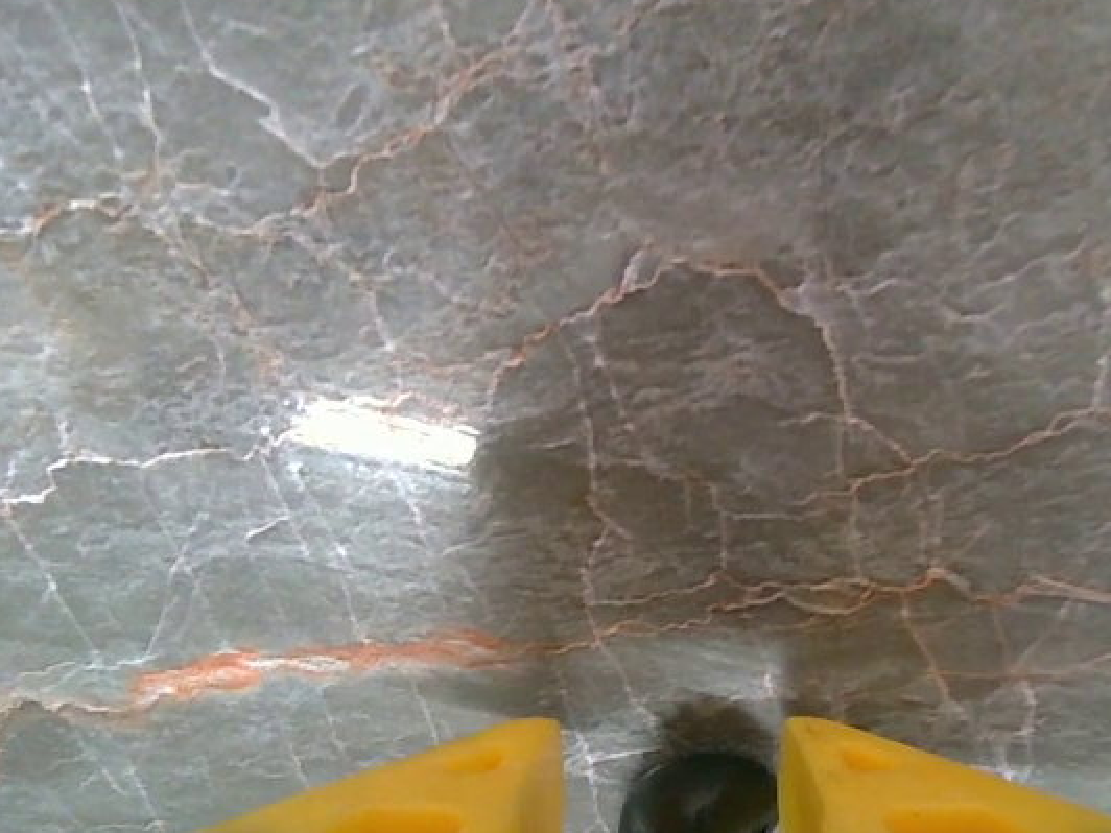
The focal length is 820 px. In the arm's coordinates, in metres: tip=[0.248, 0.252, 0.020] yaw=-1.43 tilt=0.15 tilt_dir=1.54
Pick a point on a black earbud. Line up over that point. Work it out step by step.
Black earbud: at (698, 815)
Spot straight below the gripper: (673, 740)
Offset right in the image ≈ 0.005 m
Offset up in the image ≈ -0.004 m
Image right, in the arm's axes = (cos(yaw), sin(yaw)) = (cos(-1.43), sin(-1.43)) = (0.140, -0.990)
Image up, in the arm's axes = (-sin(yaw), cos(yaw)) = (0.990, 0.140)
Move = offset right · image right + offset up · image up = 0.005 · (0.140, -0.990) + (-0.004) · (0.990, 0.140) = (-0.003, -0.006) m
Target = tip + move = (0.248, 0.252) + (-0.003, -0.006) = (0.245, 0.246) m
Distance to move = √((-0.003)² + (-0.006)²) = 0.007 m
Lined up before the move (within 0.02 m)? 0.007 < 0.02, so yes
